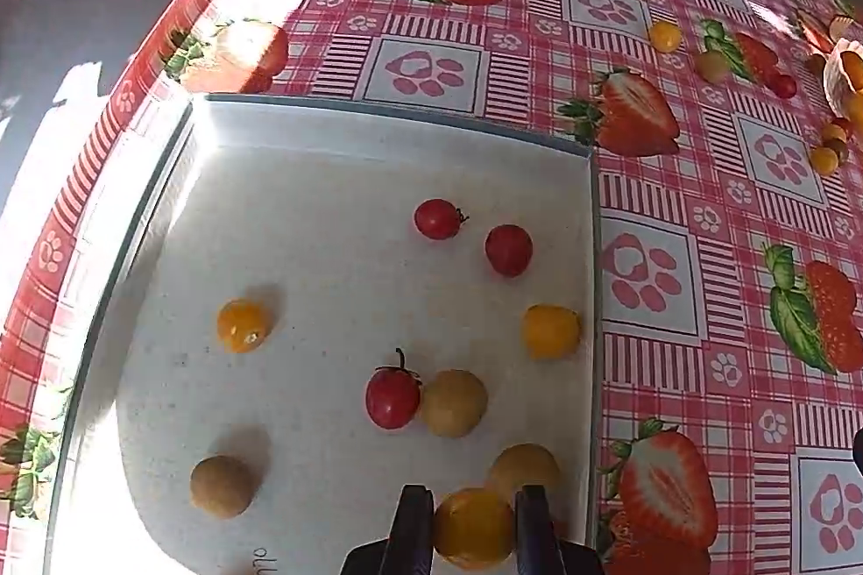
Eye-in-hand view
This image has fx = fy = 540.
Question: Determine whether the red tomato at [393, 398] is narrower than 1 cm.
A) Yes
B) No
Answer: B

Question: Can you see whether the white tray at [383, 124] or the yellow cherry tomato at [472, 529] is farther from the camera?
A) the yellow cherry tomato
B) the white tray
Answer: B

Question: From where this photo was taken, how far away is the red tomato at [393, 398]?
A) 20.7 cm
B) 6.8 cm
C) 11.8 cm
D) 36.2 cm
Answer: A

